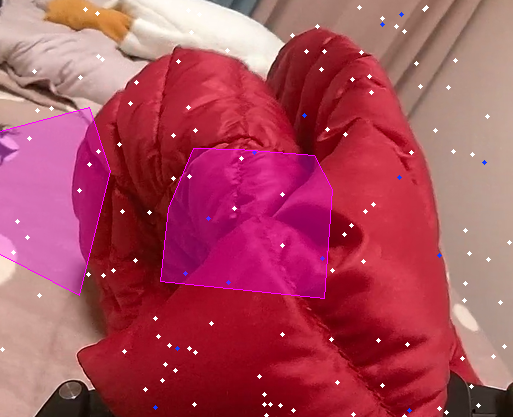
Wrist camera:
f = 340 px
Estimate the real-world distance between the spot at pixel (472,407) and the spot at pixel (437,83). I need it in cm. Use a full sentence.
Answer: Between the spot at pixel (472,407) and the spot at pixel (437,83), the distance is 169.2 cm.
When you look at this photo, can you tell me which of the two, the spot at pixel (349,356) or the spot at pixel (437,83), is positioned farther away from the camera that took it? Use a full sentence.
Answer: Between the spot at pixel (349,356) and the spot at pixel (437,83), the one lying at greater depth is the spot at pixel (437,83).
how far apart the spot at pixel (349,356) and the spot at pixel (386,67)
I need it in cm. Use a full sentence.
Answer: The spot at pixel (386,67) lies at a distance from the spot at pixel (349,356) of about 161.3 cm.
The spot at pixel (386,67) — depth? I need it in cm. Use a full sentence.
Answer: The z-distance from the camera to the spot at pixel (386,67) is 140.2 cm.
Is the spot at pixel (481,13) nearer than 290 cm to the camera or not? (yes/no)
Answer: Yes.
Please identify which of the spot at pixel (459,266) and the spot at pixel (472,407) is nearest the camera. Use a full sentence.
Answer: Out of the spot at pixel (459,266) and the spot at pixel (472,407), closest to the camera is the spot at pixel (472,407).
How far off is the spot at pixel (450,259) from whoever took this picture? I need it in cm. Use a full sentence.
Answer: From the viewpoint of this photo, the spot at pixel (450,259) is 106.6 cm away.
